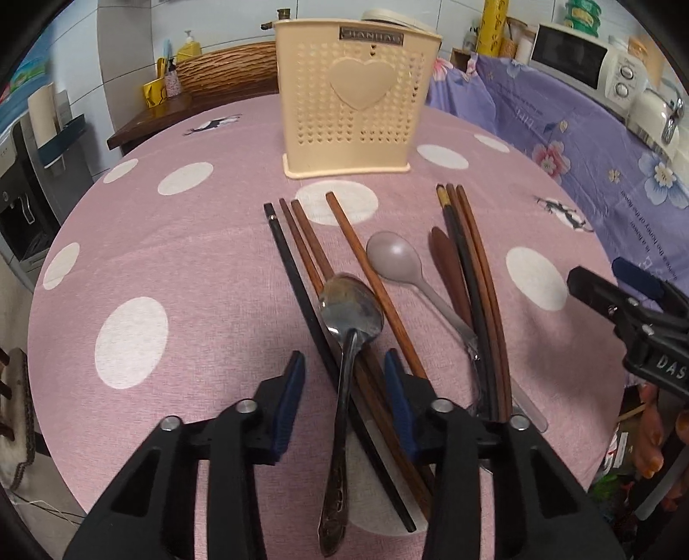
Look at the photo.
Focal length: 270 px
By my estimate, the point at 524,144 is 0.594 meters from the camera.
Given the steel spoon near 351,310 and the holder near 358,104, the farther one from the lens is the holder.
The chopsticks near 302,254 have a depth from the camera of 0.174 meters.
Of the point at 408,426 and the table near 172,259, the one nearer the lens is the point at 408,426.
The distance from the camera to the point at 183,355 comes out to 0.130 meters.
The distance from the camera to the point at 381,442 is 0.112 meters.
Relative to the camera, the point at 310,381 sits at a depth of 0.129 meters.
